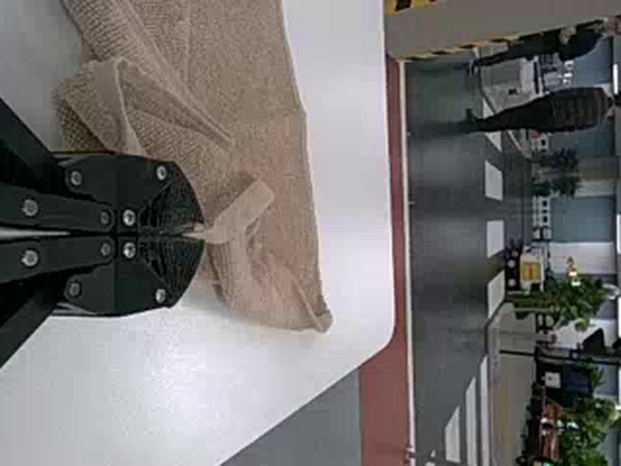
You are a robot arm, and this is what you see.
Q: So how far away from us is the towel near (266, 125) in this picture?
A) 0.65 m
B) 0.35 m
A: B
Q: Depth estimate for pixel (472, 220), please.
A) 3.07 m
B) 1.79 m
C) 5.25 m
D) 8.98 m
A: C
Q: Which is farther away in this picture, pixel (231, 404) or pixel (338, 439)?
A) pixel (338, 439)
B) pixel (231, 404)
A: A
